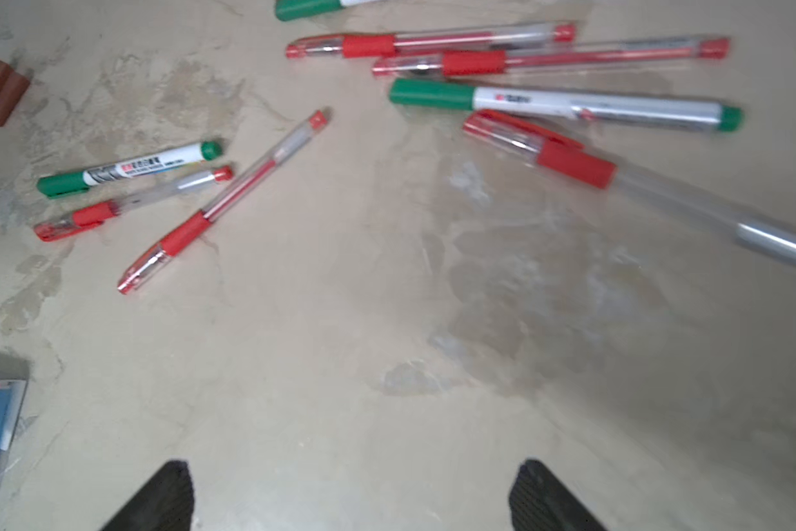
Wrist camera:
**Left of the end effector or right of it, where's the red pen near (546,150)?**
right

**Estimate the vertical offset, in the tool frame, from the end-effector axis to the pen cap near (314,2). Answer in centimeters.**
up: 9.0 cm

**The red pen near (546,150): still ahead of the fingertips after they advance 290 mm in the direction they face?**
no

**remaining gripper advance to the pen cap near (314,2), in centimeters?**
approx. 22.0 cm

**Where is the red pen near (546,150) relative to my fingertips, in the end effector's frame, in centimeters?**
right: 8.5 cm, up: 3.7 cm and forward: 12.0 cm

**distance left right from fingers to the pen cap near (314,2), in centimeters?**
left: 1.8 cm

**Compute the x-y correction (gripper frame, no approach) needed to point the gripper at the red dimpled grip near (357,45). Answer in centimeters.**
right: 0.6 cm and up: 7.0 cm

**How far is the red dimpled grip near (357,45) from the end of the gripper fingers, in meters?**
approx. 0.205 m

